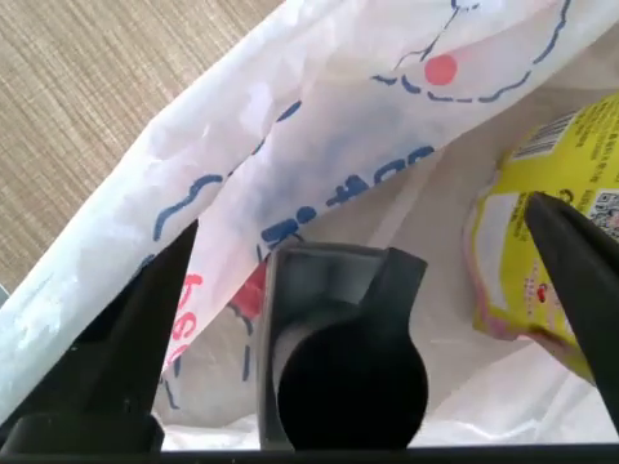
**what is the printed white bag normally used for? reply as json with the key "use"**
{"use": "carrying items"}

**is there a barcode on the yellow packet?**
yes, there is

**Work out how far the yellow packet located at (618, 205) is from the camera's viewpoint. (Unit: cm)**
12.5 centimeters.

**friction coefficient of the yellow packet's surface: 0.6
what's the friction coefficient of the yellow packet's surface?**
0.6

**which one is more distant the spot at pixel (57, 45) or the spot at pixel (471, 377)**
The spot at pixel (471, 377).

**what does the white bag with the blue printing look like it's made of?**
it looks like it's made of thin plastic.

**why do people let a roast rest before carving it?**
resting helps the meat hold on to its juices when it's cut.

